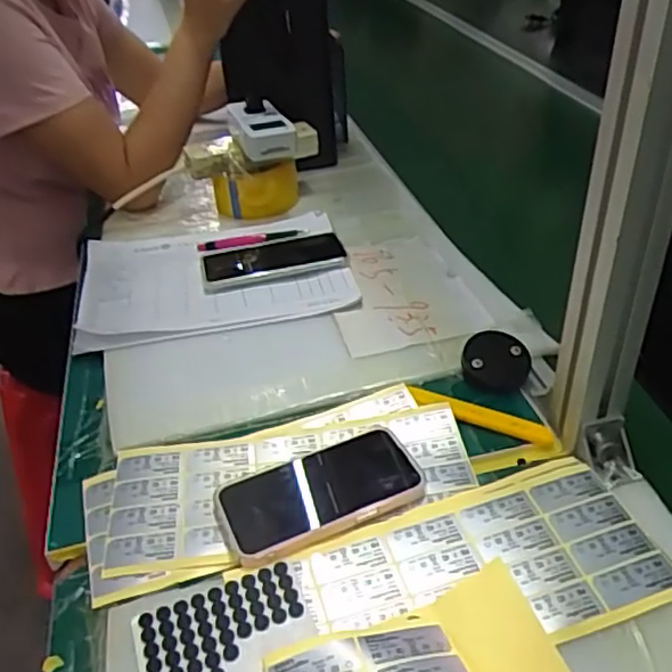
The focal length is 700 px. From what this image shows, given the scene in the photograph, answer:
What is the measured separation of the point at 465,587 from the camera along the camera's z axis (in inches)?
17.68

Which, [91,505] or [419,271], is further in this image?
[419,271]

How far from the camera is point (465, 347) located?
0.63 m

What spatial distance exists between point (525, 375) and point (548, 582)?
0.703 ft

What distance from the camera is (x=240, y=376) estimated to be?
64.7 cm

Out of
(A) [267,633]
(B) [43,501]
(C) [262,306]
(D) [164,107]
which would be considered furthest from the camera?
(B) [43,501]

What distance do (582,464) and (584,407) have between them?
0.04 metres

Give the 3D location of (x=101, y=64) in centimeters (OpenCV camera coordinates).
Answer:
(-35.6, -41.3, 106.5)

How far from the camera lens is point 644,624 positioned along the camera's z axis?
1.399 ft

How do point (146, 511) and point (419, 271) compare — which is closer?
point (146, 511)

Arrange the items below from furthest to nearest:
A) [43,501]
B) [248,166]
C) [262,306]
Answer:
[43,501], [248,166], [262,306]

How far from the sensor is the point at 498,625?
422mm

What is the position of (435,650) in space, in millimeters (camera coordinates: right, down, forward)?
(59, 185, 411)

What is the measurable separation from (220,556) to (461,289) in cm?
38.3

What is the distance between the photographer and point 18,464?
1243 mm

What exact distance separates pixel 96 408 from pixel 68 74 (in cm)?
47.6

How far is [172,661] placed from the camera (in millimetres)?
432

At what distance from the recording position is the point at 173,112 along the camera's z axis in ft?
3.56

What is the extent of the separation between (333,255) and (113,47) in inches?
25.38

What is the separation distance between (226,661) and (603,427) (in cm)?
31.8

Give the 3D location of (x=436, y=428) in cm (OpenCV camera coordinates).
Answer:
(8.3, 7.6, 57.5)

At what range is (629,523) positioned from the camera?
0.48m

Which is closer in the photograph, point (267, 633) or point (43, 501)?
point (267, 633)
